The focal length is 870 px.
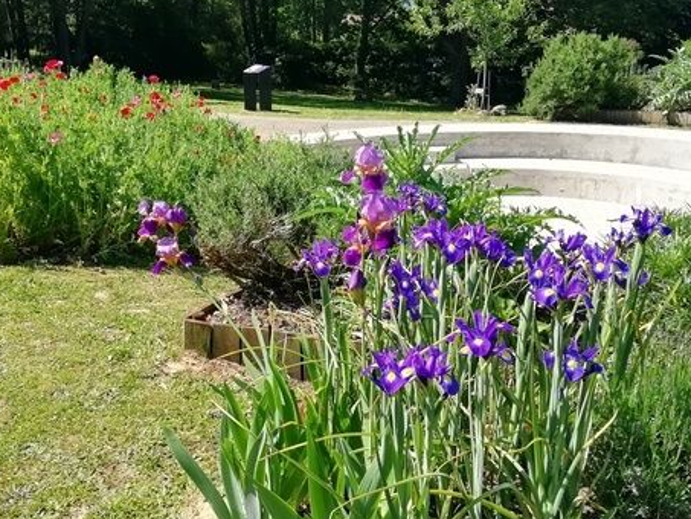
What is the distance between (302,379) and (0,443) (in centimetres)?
128

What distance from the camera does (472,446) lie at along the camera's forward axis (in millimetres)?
1832

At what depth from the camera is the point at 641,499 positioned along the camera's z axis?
225 centimetres

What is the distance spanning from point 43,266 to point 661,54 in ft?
82.2

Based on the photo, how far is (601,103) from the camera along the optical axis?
13.7 meters

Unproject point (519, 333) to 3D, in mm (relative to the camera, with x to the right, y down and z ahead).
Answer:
(399, 170, 2008)

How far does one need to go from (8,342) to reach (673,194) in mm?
6272

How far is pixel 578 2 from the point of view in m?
24.5

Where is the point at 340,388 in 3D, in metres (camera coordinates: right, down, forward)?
(-0.01, 0.35, 2.34)

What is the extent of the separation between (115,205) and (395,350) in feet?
13.3

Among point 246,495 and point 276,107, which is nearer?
point 246,495

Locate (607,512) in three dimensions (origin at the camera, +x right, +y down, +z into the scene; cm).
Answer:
(60, 57, 199)

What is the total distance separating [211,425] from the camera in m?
3.42

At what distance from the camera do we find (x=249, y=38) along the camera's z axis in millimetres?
26838

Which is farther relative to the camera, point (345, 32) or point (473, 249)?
point (345, 32)

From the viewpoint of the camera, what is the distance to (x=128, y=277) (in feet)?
17.8

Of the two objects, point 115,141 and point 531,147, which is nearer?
point 115,141

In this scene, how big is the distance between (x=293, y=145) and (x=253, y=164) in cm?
74

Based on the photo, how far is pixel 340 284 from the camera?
4259 mm

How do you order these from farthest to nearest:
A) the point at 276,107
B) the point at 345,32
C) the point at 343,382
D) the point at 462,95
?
the point at 345,32 → the point at 462,95 → the point at 276,107 → the point at 343,382

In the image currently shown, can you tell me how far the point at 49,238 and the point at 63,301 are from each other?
1052 mm

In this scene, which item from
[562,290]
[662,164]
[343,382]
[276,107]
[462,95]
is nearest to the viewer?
[562,290]

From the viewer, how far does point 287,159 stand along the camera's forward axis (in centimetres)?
559
